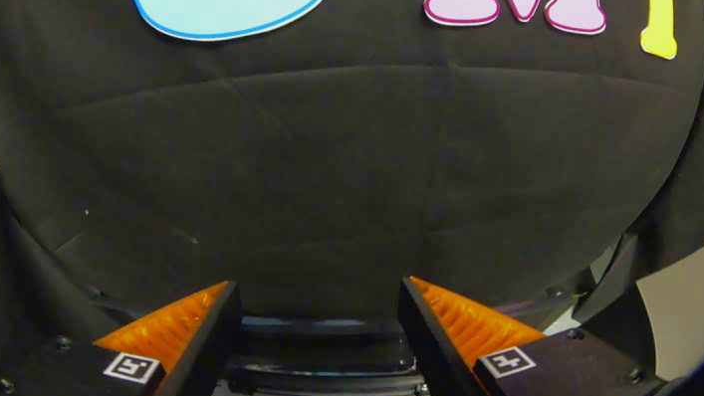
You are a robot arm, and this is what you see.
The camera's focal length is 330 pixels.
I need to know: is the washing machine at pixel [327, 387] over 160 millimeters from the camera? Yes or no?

yes

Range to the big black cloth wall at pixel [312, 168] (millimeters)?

About 497 millimeters from the camera.

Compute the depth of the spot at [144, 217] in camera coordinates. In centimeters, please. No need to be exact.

Looks like 53 centimeters.

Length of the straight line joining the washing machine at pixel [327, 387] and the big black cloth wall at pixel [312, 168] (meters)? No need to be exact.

0.36 meters

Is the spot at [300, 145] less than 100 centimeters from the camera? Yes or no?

yes

